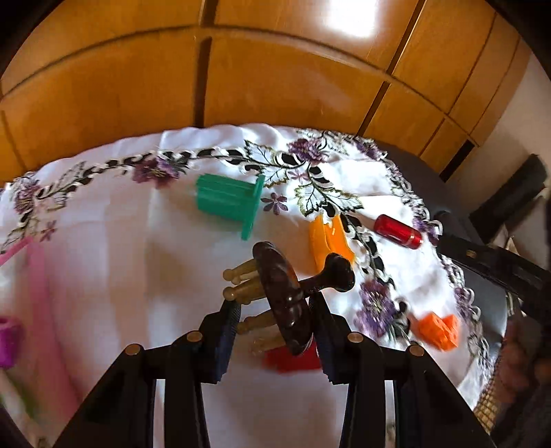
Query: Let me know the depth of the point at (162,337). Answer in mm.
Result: 125mm
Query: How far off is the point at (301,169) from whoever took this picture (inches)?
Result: 10.5in
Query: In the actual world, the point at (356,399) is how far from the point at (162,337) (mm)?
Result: 134mm
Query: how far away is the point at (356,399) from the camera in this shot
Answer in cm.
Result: 4.2cm
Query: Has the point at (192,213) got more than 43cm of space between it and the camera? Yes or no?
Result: No
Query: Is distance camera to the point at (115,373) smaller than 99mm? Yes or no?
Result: Yes
